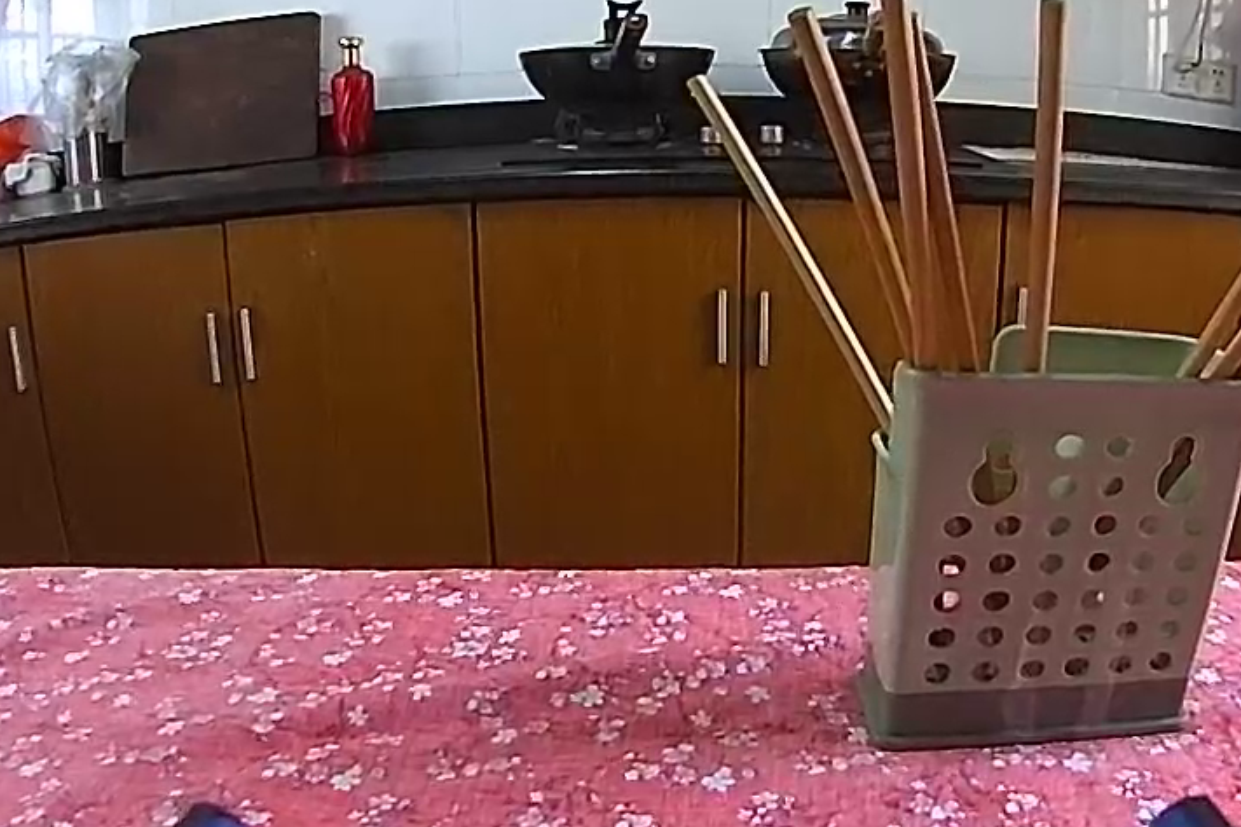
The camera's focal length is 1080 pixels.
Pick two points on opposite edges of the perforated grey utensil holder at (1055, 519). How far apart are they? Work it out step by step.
Actual span ≈ 15.2 cm
Edges: (1046, 738), (1076, 329)
Span in pixels = √((1076 − 1046)² + (738 − 329)²) = 410 px
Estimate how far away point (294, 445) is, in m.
1.525
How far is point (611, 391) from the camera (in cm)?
152.0
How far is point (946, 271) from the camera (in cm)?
30.2
